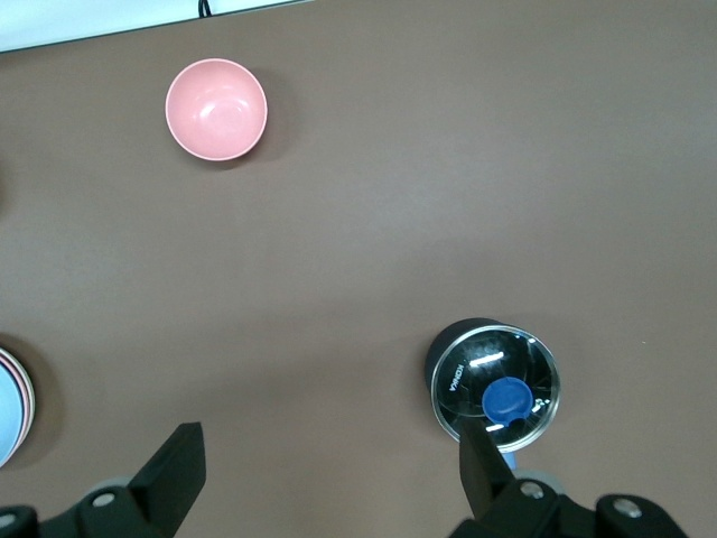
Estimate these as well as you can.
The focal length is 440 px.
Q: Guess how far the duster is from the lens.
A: This photo doesn't show any duster.
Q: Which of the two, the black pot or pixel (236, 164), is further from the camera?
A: pixel (236, 164)
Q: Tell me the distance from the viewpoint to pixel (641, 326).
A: 65.7 centimeters
